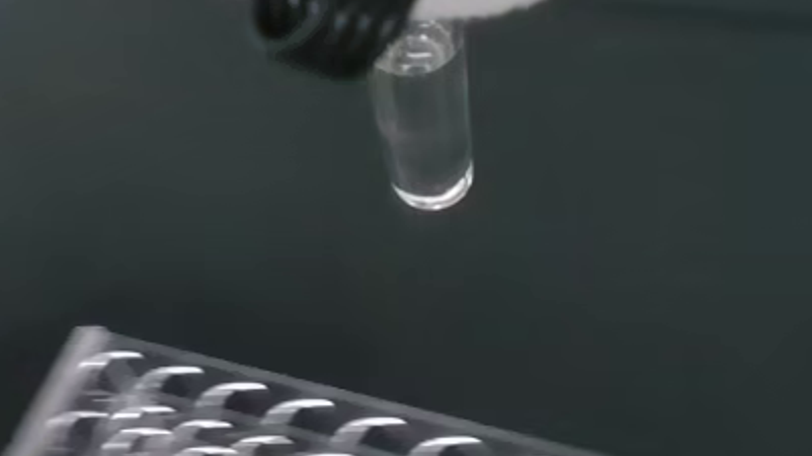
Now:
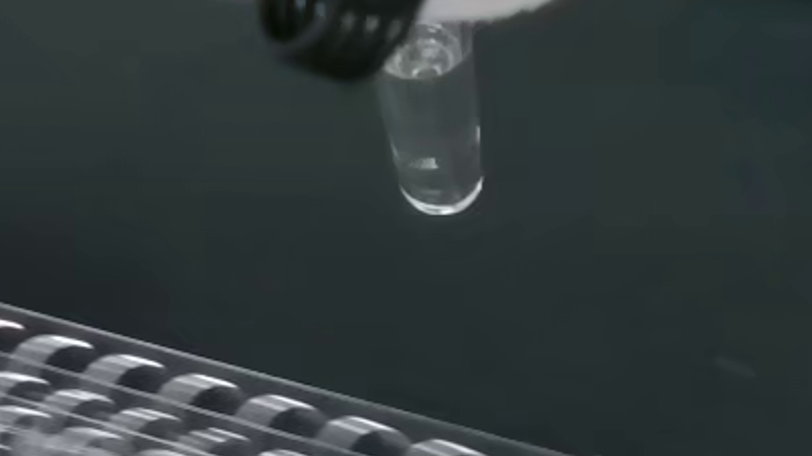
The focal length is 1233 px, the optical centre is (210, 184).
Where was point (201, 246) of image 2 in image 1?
[434, 308]
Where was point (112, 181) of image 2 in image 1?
[342, 248]
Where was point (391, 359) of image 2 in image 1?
[636, 415]
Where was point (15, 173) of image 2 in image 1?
[249, 244]
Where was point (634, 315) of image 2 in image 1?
out of view
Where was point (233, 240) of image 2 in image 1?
[465, 301]
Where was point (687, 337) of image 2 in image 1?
out of view
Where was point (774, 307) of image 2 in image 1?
out of view
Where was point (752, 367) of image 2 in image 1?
out of view
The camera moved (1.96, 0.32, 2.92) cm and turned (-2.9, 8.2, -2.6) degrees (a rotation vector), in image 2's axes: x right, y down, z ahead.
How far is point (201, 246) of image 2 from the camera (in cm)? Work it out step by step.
In image 1: (434, 308)
Lens distortion: small
With the camera's turn undone = (434, 308) rotated by (2.9, -8.2, 2.6) degrees = (250, 250)
Disparity in x = 250 - 201 = 49 px
Pixels from centre = 250 - 210 = 40 px
Depth = (focal length * move right - pixels from centre * move ahead) / disparity = (1233 * 1.96 - 40 * 2.92) / 49 = (2416.68 - 116.8) / 49 = 2299.88 / 49 = 46.9 cm
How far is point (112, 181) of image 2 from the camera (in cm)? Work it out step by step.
In image 1: (342, 248)
Lens distortion: small
With the camera's turn undone = (342, 248) rotated by (2.9, -8.2, 2.6) degrees = (163, 187)
Disparity in x = 163 - 112 = 51 px
Pixels from centre = 163 - 210 = -47 px
Depth = (focal length * move right - pixels from centre * move ahead) / disparity = (1233 * 1.96 - (-47) * 2.92) / 51 = (2416.68 - (-137.24)) / 51 = 2553.92 / 51 = 50.1 cm
